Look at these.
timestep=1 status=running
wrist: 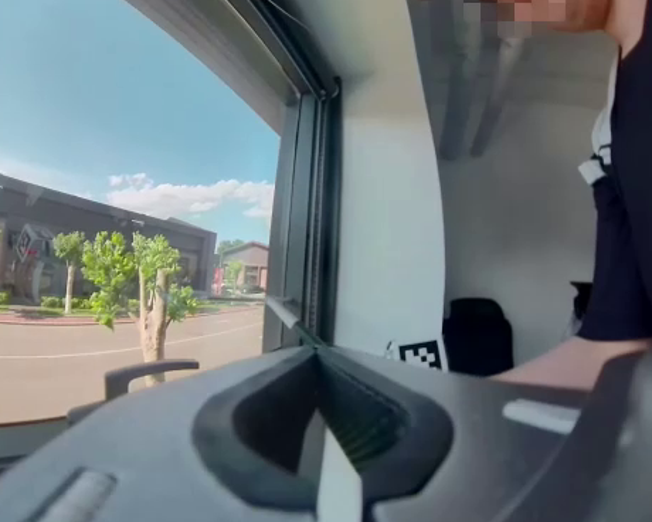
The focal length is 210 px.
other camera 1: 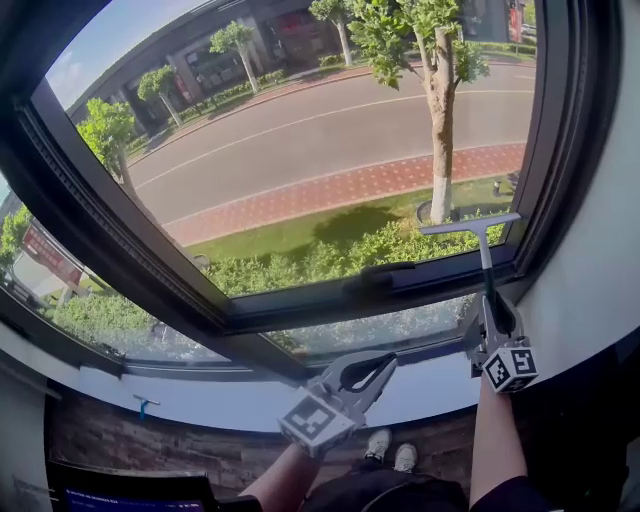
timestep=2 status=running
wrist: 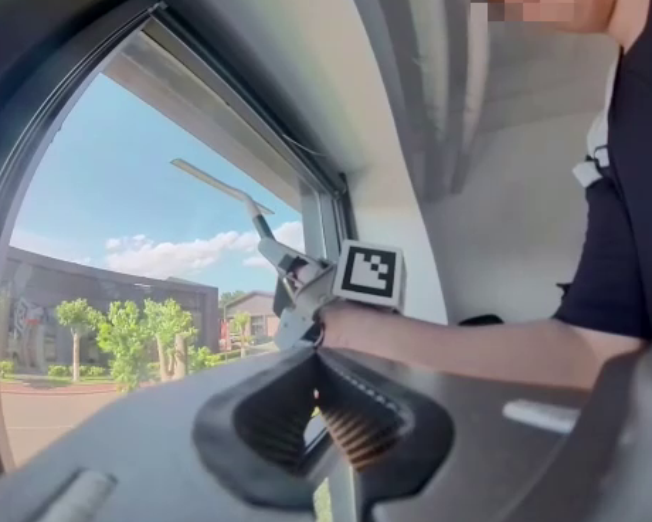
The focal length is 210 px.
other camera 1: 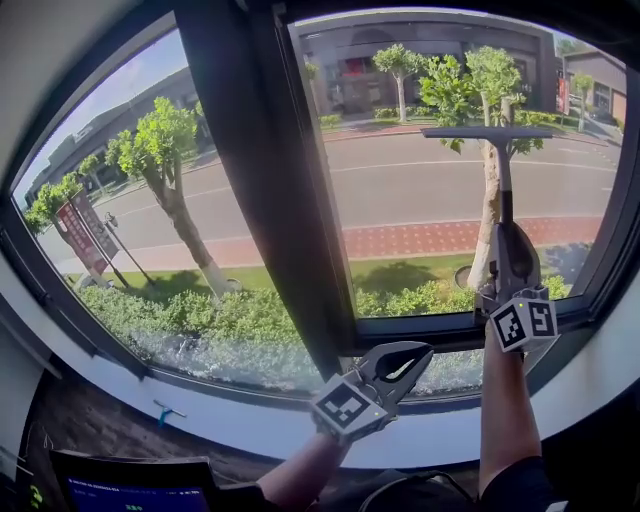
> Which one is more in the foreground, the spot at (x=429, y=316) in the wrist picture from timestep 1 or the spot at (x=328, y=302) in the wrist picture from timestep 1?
Comparing how far the spot at (x=429, y=316) in the wrist picture from timestep 1 and the spot at (x=328, y=302) in the wrist picture from timestep 1 are from the camera, the nearer is the spot at (x=429, y=316) in the wrist picture from timestep 1.
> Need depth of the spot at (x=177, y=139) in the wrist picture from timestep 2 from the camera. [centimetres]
The estimated depth of the spot at (x=177, y=139) in the wrist picture from timestep 2 from the camera is 36.4 centimeters.
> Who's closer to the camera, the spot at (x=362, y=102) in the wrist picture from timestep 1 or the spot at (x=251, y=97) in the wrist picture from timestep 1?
Between the spot at (x=362, y=102) in the wrist picture from timestep 1 and the spot at (x=251, y=97) in the wrist picture from timestep 1, the one that comes first in depth is the spot at (x=251, y=97) in the wrist picture from timestep 1.
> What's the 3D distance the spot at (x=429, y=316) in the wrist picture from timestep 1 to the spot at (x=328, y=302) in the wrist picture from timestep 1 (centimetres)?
In the real scene, the spot at (x=429, y=316) in the wrist picture from timestep 1 and the spot at (x=328, y=302) in the wrist picture from timestep 1 are separated by 23.0 centimeters, point to point.
